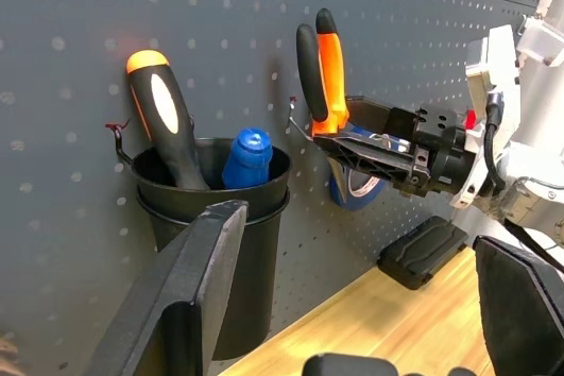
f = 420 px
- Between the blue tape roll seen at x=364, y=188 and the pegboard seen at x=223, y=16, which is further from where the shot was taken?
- the blue tape roll
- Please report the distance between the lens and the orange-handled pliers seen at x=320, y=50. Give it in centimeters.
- approximately 33 centimeters
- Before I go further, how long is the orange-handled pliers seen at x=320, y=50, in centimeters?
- approximately 9 centimeters
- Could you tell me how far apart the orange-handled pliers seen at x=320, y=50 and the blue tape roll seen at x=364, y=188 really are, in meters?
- approximately 0.21 meters
